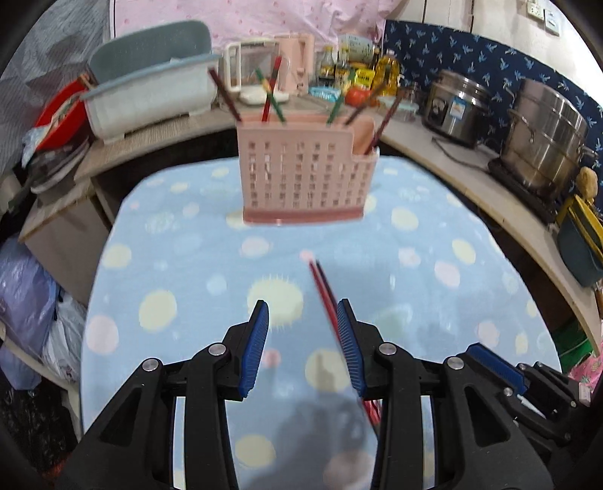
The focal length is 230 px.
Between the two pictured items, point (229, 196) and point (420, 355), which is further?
point (229, 196)

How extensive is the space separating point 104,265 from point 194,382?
0.302 metres

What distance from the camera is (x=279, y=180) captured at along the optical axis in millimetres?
283

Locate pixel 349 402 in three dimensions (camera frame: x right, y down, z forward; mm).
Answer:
(43, 144, 174)

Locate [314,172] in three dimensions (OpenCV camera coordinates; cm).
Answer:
(1.5, -9.0, 27.8)

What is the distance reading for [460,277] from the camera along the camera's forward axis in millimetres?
282

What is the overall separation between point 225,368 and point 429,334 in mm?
237

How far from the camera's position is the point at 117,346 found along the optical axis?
17.7cm

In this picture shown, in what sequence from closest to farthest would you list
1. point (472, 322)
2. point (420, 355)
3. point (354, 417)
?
point (354, 417) → point (420, 355) → point (472, 322)

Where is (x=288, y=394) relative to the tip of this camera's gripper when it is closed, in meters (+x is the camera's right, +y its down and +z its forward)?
(-0.012, 0.099, 0.047)

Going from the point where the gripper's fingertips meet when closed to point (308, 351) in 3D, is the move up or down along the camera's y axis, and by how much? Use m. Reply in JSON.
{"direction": "down", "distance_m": 0.068}

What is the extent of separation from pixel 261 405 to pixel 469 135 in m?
0.941

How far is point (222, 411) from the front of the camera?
0.053 metres

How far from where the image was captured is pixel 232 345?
83 millimetres

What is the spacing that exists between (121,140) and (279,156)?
0.519 m

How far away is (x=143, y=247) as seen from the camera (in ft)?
0.910

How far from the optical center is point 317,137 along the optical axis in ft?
0.797

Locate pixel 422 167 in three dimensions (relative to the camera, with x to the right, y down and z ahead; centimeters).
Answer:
(31.8, -20.4, 52.9)

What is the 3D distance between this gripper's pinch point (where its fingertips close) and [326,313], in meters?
0.118

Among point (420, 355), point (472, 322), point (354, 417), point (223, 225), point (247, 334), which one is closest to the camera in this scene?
point (247, 334)

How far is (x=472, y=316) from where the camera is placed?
0.237m

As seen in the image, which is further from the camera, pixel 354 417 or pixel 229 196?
pixel 229 196

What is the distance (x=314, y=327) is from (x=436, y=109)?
2.701 ft

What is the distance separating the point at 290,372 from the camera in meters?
0.192

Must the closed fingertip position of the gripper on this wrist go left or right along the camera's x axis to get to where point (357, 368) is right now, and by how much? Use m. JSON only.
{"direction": "right", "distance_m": 0.021}

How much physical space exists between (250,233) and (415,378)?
28.1cm

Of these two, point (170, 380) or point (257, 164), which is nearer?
point (170, 380)
